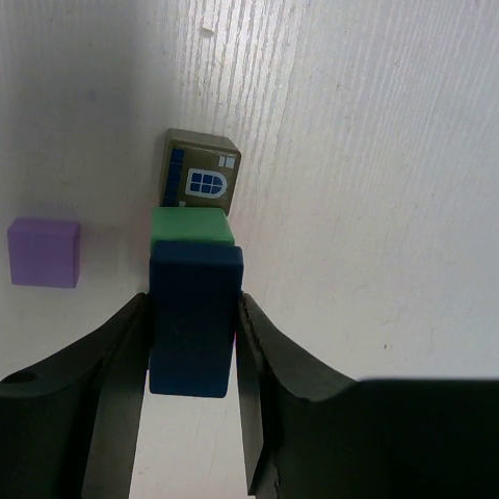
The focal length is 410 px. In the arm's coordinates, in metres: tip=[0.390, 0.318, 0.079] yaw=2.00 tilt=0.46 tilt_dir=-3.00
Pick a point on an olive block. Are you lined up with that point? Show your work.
Olive block: pixel (201, 172)
Spot straight below the gripper: (194, 301)
Error right in the picture ≈ 0.006 m
Error up in the picture ≈ 0.039 m
Picture right, in the arm's axes = (cos(yaw), sin(yaw)) = (cos(2.00), sin(2.00)) = (-0.416, 0.909)
Picture up, in the arm's axes = (-sin(yaw), cos(yaw)) = (-0.909, -0.416)
Move = error right * picture right + error up * picture up = 0.006 * (-0.416, 0.909) + 0.039 * (-0.909, -0.416) = (-0.038, -0.011) m
Goal = tip + move = (0.390, 0.318) + (-0.038, -0.011) = (0.352, 0.307) m
Distance to move = sqrt((-0.038)^2 + (-0.011)^2) = 0.040 m
Lined up (within 0.02 m)? 0.040 >= 0.02, so no
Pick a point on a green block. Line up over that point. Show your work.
Green block: pixel (190, 226)
Spot straight below the gripper: (194, 301)
Error right in the picture ≈ 0.000 m
Error up in the picture ≈ 0.024 m
Picture right, in the arm's axes = (cos(yaw), sin(yaw)) = (cos(2.00), sin(2.00)) = (-0.416, 0.909)
Picture up, in the arm's axes = (-sin(yaw), cos(yaw)) = (-0.909, -0.416)
Move = error right * picture right + error up * picture up = 0.000 * (-0.416, 0.909) + 0.024 * (-0.909, -0.416) = (-0.022, -0.010) m
Goal = tip + move = (0.390, 0.318) + (-0.022, -0.010) = (0.368, 0.308) m
Distance to move = sqrt((-0.022)^2 + (-0.010)^2) = 0.024 m
Lined up before the move (within 0.02 m)? 0.024 >= 0.02, so no
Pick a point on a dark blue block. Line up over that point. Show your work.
Dark blue block: pixel (195, 281)
Spot straight below the gripper: (194, 301)
Error right in the picture ≈ 0.000 m
Error up in the picture ≈ 0.014 m
Picture right, in the arm's axes = (cos(yaw), sin(yaw)) = (cos(2.00), sin(2.00)) = (-0.416, 0.909)
Picture up, in the arm's axes = (-sin(yaw), cos(yaw)) = (-0.909, -0.416)
Move = error right * picture right + error up * picture up = 0.000 * (-0.416, 0.909) + 0.014 * (-0.909, -0.416) = (-0.013, -0.006) m
Goal = tip + move = (0.390, 0.318) + (-0.013, -0.006) = (0.377, 0.312) m
Distance to move = sqrt((-0.013)^2 + (-0.006)^2) = 0.014 m
Lined up before the move (within 0.02 m)? 0.014 < 0.02, so yes
